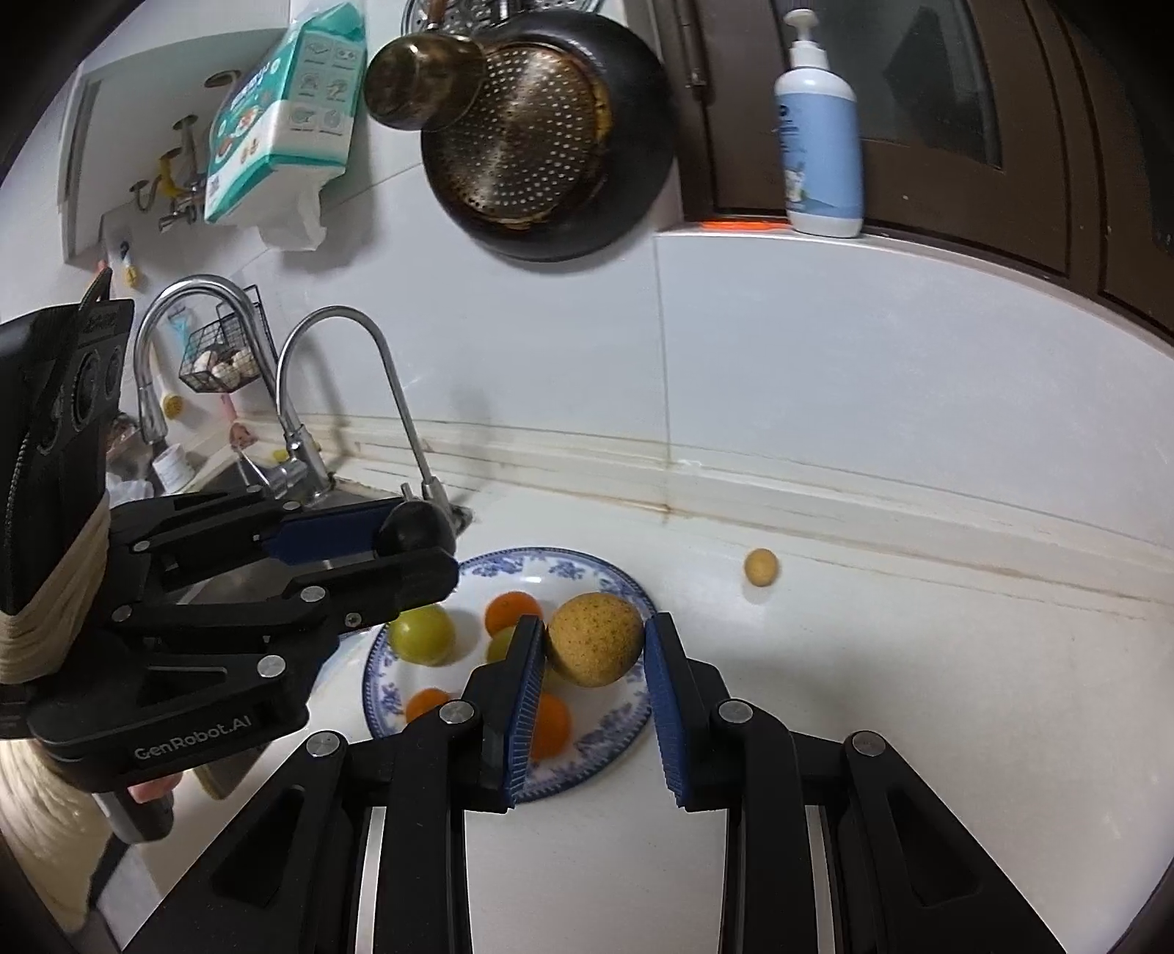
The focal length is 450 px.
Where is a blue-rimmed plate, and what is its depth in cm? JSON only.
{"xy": [609, 717], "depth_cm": 25.1}
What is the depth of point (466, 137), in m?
0.25
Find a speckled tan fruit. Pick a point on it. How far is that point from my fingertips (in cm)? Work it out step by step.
Where the fingertips would meet: pixel (597, 628), depth ≈ 12.9 cm
Speckled tan fruit: pixel (596, 630), depth ≈ 11.4 cm
Ahead = object depth - fingertip depth = 11.4 - 12.9 = -1.5 cm
Right of the fingertips ≈ 0.0 cm
Down from the fingertips ≈ -0.4 cm
Total distance = √(ahead² + right² + down²) = √((-1.5)² + 0.0² + (-0.4)²) = 1.6 cm
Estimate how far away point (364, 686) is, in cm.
27.5
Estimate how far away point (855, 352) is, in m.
0.28
